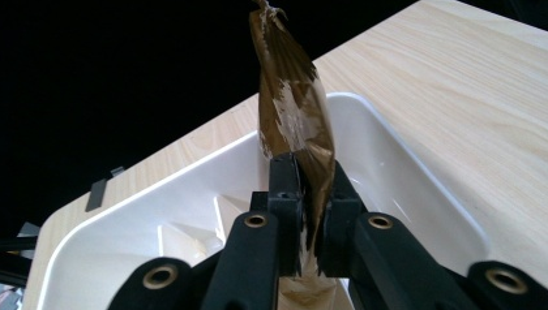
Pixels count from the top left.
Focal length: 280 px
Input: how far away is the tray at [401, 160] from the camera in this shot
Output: 16.1 cm
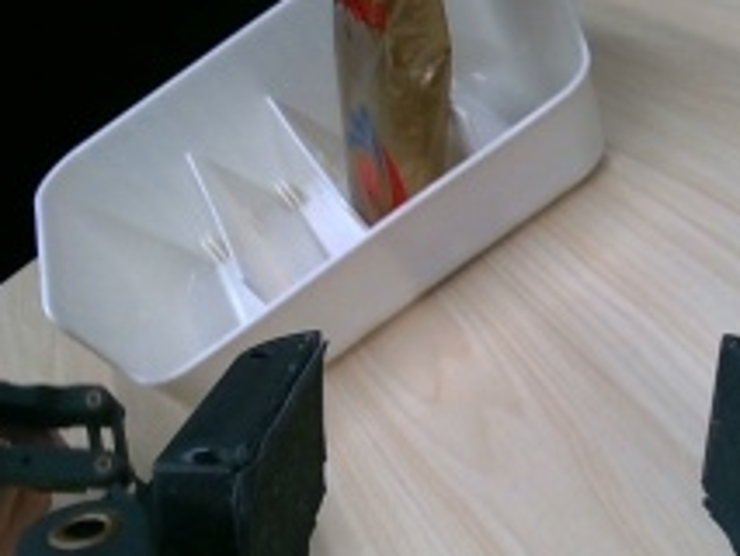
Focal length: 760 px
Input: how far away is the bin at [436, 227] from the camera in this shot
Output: 30.2 cm
